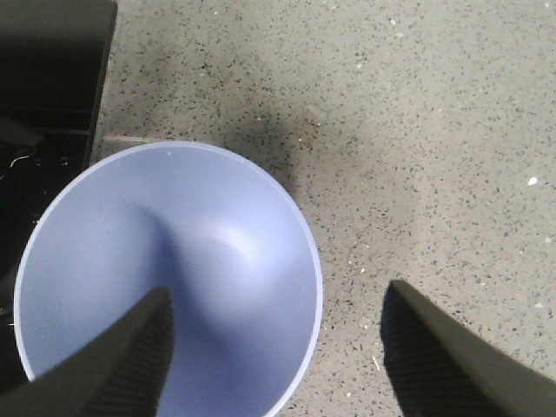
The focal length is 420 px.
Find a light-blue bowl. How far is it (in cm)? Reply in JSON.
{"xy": [184, 216], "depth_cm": 25.5}
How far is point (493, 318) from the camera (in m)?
0.260
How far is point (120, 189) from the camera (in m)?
0.231
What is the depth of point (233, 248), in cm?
26.5
